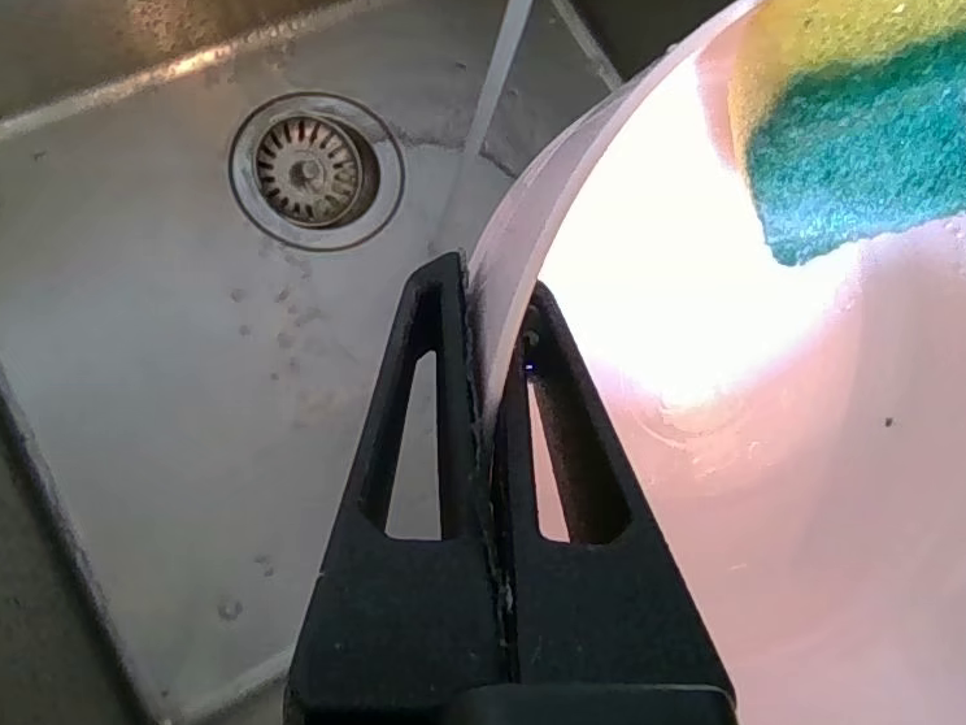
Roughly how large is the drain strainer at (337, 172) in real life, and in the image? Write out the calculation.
Physical size ≈ 11.4 cm
Opposite edges: (230, 172), (401, 172)
Size in the image = 401 - 230 = 171 px
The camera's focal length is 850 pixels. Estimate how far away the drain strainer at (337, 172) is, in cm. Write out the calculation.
Distance from the camera = focal length * physical size / size in the image = 850 * 11.4 / 171 = 56.7 cm
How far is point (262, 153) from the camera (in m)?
0.553
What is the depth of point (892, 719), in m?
0.140
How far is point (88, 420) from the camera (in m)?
0.483
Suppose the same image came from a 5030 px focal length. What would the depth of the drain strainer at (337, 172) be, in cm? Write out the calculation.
Distance from the camera = focal length * physical size / size in the image = 5030 * 11.4 / 171 = 335.3 cm
